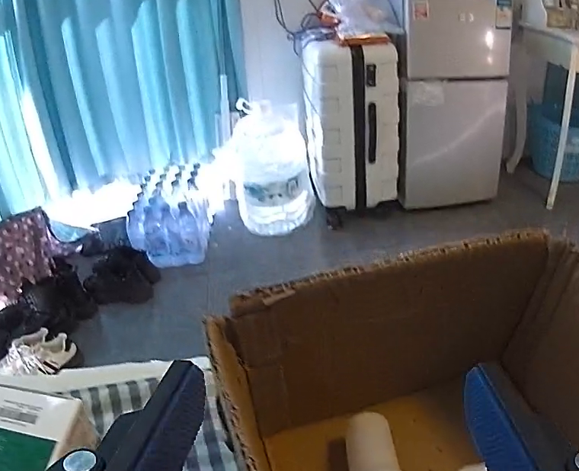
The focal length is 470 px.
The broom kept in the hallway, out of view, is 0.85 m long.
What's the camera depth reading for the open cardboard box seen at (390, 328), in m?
0.29
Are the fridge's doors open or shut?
Shut
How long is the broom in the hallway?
0.85 m
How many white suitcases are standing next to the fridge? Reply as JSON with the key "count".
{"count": 1}
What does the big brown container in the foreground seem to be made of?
Corrugated cardboard
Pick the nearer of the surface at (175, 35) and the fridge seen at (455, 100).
fridge seen at (455, 100)
